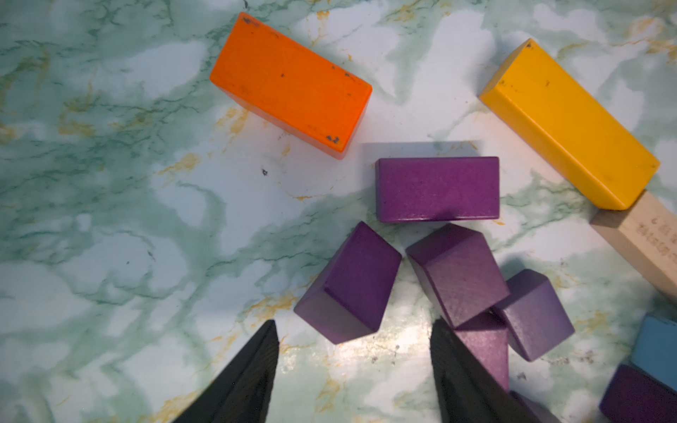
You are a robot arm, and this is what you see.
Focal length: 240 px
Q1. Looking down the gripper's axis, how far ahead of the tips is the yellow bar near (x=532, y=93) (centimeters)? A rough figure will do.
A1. Roughly 6 centimeters ahead of the tips.

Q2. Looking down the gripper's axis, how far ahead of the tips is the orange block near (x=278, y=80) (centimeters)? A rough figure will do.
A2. Roughly 4 centimeters ahead of the tips.

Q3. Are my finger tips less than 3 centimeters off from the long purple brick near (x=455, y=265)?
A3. no

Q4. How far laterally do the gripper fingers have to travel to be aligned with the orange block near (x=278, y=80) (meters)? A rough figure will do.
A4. Something like 0.03 meters to the left.

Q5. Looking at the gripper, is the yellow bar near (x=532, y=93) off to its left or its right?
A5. Pretty sure it's right.

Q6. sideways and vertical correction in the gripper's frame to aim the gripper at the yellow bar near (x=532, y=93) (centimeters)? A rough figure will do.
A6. The gripper should go 9 centimeters to the right and 8 centimeters up.

